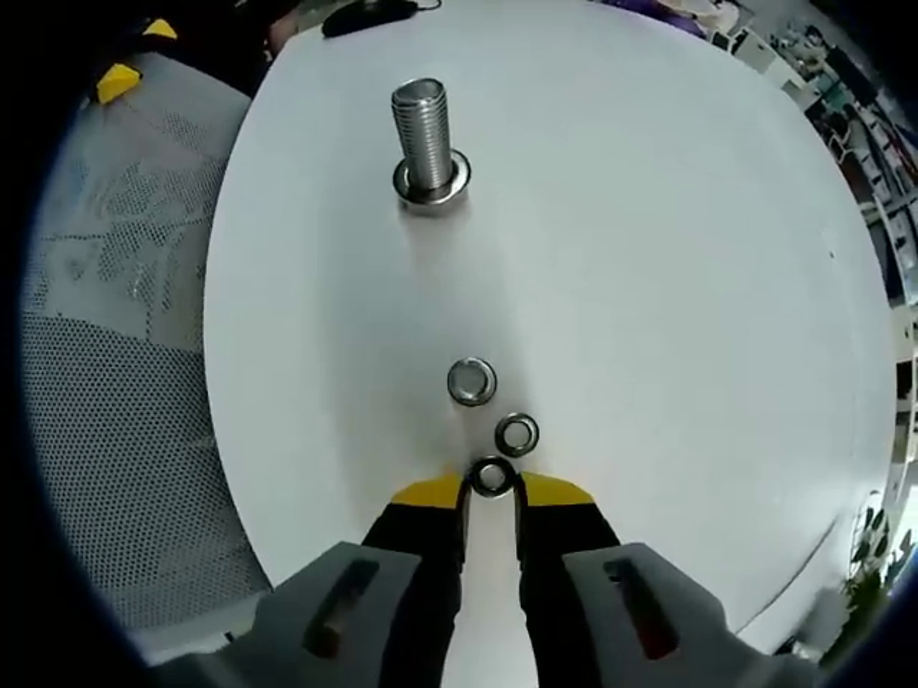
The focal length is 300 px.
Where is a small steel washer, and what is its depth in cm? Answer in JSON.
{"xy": [514, 419], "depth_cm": 12.8}
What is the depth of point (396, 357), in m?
0.132
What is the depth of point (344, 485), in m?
0.124
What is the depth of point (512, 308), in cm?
13.5
